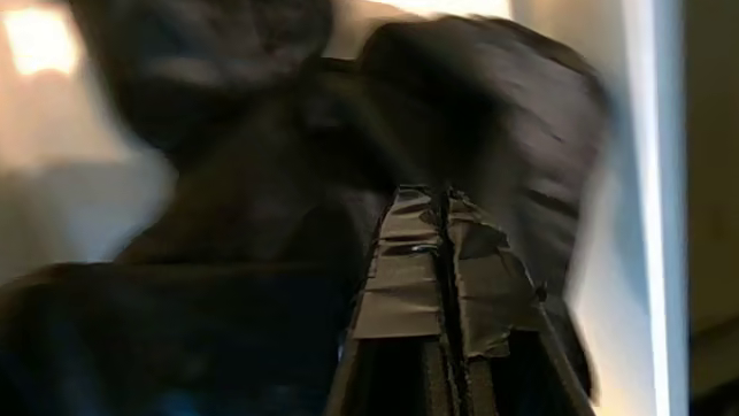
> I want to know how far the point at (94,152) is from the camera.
Roughly 234 millimetres
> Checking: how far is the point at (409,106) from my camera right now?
Roughly 186 millimetres
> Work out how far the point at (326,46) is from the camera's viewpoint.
Roughly 191 millimetres
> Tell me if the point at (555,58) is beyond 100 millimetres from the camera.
Yes
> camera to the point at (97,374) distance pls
Roughly 142 millimetres
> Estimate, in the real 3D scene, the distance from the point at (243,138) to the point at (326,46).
Roughly 35 millimetres
